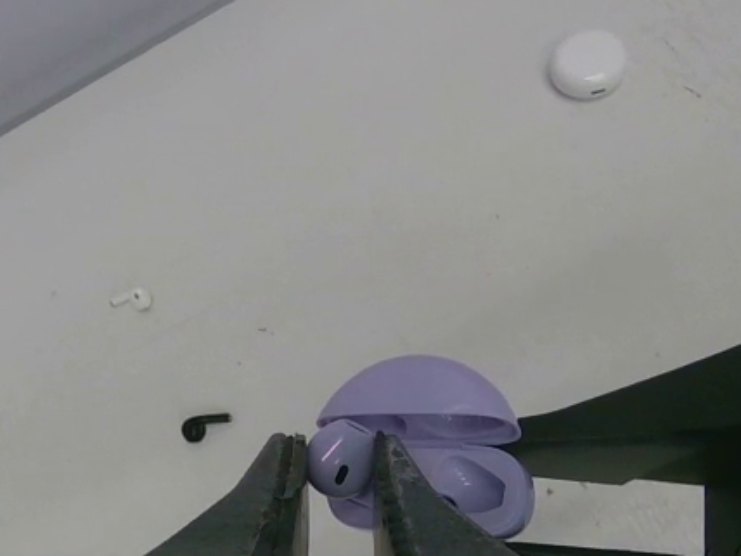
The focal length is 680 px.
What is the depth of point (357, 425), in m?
0.154
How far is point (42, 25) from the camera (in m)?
0.541
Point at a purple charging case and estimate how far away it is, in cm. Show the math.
Position in the image: (447, 413)
Opposite edges: (358, 374), (532, 483)
Span in pixels = √((532 − 358)² + (483 − 374)²) = 205 px
Physical span ≈ 4.6 cm
Distance = focal length × physical span / span in pixels = 680 × 4.6 / 205 = 15.3 cm
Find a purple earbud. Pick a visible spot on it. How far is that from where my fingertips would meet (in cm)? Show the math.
Where the fingertips would meet: at (342, 449), depth ≈ 14.9 cm
Purple earbud: at (338, 451), depth ≈ 14.4 cm
Ahead = object depth − fingertip depth = 14.4 − 14.9 = -0.5 cm
Right of the fingertips ≈ -0.1 cm
Down from the fingertips ≈ 0.0 cm
Total distance = √(ahead² + right² + down²) = √((-0.5)² + (-0.1)² + 0.0²) = 0.5 cm
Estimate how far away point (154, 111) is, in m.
0.545
